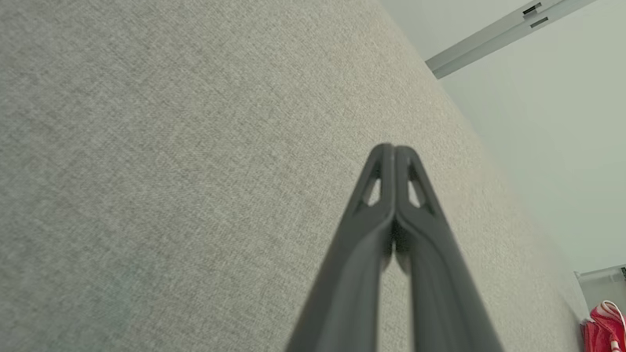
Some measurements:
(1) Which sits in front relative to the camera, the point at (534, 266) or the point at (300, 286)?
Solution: point at (300, 286)
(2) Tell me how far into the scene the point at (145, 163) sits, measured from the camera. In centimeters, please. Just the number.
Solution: 16.4
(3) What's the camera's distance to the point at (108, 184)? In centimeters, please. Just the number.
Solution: 15.4
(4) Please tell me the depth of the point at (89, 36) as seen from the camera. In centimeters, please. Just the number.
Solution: 16.2
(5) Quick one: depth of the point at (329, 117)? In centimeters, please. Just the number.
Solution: 24.8
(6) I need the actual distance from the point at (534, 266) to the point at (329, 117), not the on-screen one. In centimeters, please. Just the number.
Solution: 35.7
